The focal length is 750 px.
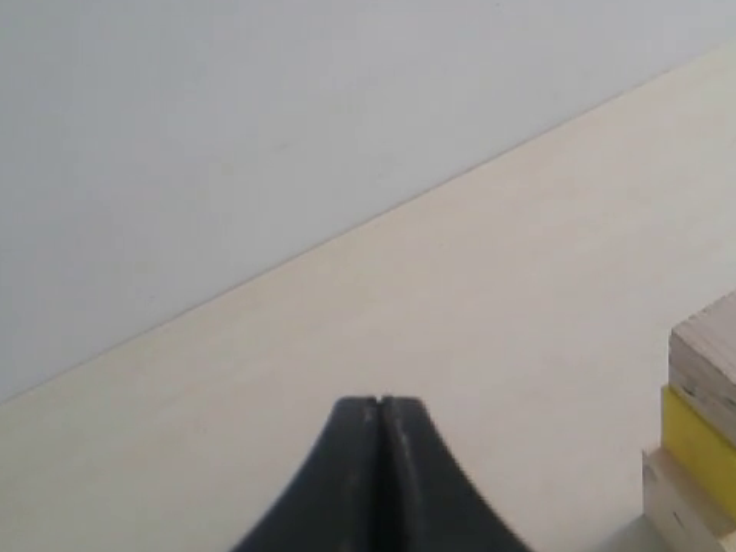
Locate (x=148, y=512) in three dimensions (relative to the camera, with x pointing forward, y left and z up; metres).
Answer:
(0.607, 0.172, -0.185)

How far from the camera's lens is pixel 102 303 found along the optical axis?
714 mm

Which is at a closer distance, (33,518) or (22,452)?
(33,518)

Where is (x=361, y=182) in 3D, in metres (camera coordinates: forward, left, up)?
(0.751, 0.006, 0.094)

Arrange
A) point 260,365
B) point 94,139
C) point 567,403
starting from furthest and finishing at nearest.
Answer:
point 260,365
point 94,139
point 567,403

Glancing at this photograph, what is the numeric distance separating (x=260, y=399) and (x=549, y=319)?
0.255m

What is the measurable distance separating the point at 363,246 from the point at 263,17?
0.245 m

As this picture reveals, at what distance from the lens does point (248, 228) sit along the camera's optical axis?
28.69 inches

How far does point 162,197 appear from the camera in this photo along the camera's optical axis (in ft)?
2.207

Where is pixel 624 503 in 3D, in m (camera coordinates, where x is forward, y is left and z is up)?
(0.511, -0.171, -0.152)

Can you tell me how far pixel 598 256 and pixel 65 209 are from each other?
1.512 ft

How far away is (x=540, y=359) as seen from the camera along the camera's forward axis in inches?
23.95

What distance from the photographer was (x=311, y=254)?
769 mm

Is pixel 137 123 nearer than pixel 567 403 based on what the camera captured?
No

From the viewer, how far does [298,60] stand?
2.115ft

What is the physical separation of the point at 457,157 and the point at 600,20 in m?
0.194

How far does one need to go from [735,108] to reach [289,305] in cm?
48.4

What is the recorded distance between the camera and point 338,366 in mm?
658

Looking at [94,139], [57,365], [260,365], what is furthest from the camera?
[57,365]

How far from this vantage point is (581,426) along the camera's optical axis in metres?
0.559

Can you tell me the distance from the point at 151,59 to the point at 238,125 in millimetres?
95

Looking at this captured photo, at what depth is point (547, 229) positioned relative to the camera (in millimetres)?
705

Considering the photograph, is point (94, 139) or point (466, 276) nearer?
point (94, 139)
